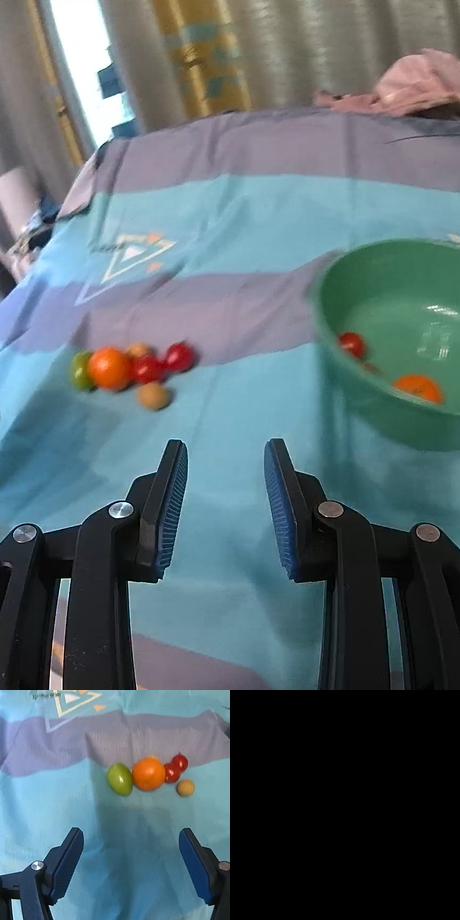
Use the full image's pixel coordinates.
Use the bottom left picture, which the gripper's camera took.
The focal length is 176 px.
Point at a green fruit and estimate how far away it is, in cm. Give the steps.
Pixel: (119, 779)
Edges: (119, 763), (119, 795)
Size in pixels = 795 − 763 = 32 px
Real size ≈ 4.2 cm
Depth = focal length × real size / size in pixels = 176 × 4.2 / 32 = 23.1 cm
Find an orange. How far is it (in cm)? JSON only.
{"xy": [149, 774], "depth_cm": 22.4}
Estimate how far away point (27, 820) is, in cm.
18.2
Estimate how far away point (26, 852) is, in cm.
15.7
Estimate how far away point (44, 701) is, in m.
0.36
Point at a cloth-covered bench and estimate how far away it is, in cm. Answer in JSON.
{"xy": [18, 799], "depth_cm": 19.8}
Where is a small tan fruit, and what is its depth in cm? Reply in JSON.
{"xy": [185, 787], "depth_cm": 23.9}
